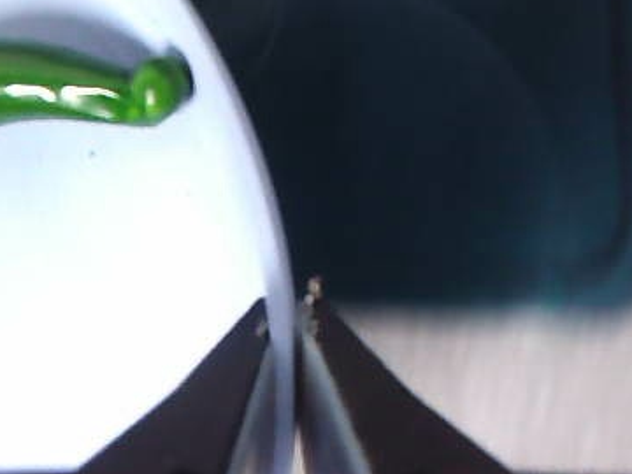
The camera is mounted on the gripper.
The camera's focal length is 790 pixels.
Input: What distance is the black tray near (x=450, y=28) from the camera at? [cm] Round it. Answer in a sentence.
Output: The depth of the black tray near (x=450, y=28) is 20cm.
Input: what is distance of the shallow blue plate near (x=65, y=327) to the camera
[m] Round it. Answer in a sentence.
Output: In camera coordinates, the shallow blue plate near (x=65, y=327) has a depth of 0.17m.
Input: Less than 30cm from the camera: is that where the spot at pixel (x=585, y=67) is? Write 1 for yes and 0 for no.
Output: 1
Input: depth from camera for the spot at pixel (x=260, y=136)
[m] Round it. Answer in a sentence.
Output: From the lens, the spot at pixel (x=260, y=136) is about 0.23m away.
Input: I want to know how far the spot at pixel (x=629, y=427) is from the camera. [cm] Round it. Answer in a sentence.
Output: In this image, the depth of the spot at pixel (x=629, y=427) is roughly 20cm.
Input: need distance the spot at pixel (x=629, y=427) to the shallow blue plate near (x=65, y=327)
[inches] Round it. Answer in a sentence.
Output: The direct distance between the spot at pixel (x=629, y=427) and the shallow blue plate near (x=65, y=327) works out to 5in.
